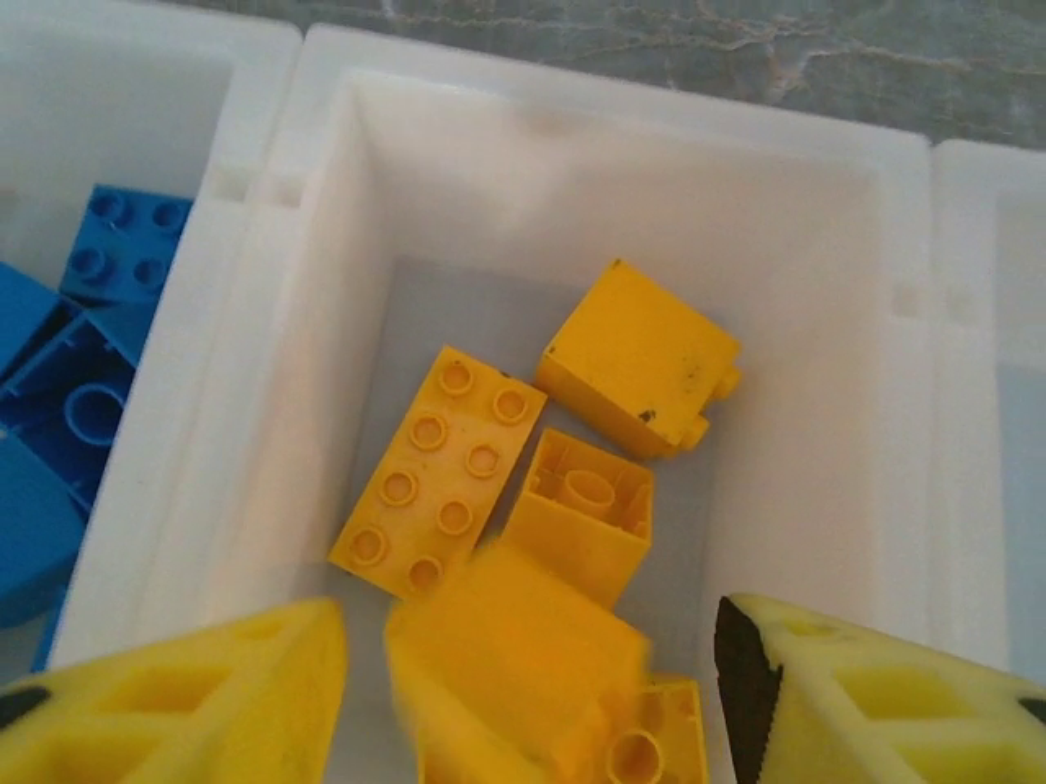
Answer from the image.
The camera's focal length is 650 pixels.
### After a horizontal flip of the picture, which one should I tell a viewer is the leftmost, the yellow brick located at (x=582, y=513) or the yellow-orange lego located at (x=415, y=523)?
Options: the yellow-orange lego | the yellow brick
the yellow brick

### Does nudging the yellow-orange lego located at (x=415, y=523) toward the left edge of the picture mean closing in on the yellow brick located at (x=582, y=513) sideways?
Options: no | yes
no

